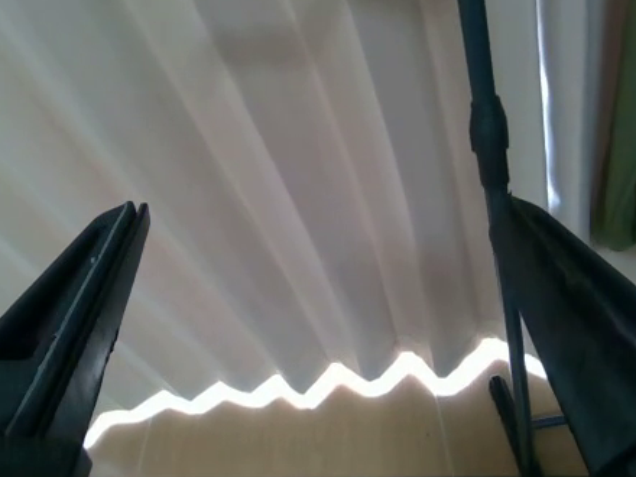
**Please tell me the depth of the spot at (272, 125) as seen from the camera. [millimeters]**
I'd say 705 mm.

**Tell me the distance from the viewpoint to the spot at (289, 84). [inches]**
The camera is 26.2 in from the spot at (289, 84).

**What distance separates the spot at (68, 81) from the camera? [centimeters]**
62.4 cm from the camera.

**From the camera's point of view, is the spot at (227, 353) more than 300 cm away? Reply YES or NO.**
NO.

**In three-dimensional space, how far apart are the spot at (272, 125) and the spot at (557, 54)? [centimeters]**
Approximately 39.9 cm.

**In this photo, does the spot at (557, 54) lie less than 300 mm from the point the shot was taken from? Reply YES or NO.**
NO.

